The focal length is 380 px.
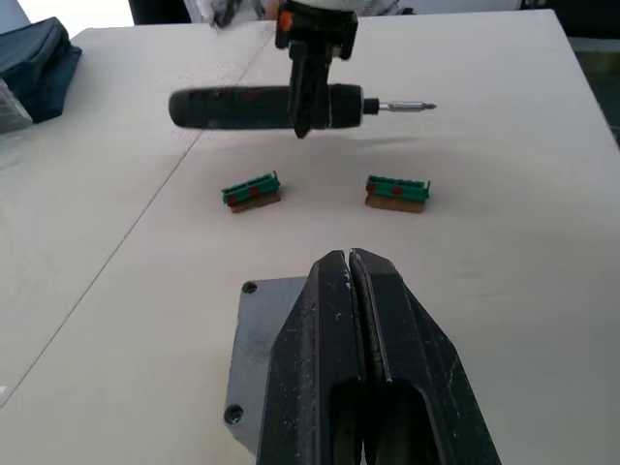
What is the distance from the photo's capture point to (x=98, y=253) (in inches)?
11.54

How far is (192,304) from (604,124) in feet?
1.205

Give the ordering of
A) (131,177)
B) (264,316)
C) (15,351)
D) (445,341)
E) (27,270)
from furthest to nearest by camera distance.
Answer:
(131,177), (27,270), (15,351), (264,316), (445,341)

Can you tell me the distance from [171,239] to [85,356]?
99mm

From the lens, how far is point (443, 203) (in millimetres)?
284

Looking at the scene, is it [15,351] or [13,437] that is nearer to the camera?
[13,437]

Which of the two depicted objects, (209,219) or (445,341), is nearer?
(445,341)

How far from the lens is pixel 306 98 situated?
0.865 feet

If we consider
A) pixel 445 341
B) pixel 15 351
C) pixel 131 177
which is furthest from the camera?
pixel 131 177

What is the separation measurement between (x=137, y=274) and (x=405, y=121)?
0.864ft

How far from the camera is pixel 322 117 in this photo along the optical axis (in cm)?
28.3

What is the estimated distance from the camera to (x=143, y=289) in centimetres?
26.3

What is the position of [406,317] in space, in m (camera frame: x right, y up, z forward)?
(0.017, -0.015, 0.066)

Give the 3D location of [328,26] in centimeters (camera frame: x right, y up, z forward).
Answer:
(1.1, 13.2, 24.2)

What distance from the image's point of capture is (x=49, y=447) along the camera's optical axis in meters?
0.198

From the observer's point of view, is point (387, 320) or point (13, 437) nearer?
point (387, 320)

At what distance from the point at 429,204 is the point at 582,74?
0.814 ft

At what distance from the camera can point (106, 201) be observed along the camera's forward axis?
1.101 feet

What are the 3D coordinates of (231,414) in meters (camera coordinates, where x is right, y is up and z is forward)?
(-0.033, -0.074, 0.153)

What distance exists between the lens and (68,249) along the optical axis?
0.987 feet

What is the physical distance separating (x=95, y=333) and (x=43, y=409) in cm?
4.8

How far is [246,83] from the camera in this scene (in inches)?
17.43

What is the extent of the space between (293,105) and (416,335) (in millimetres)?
233
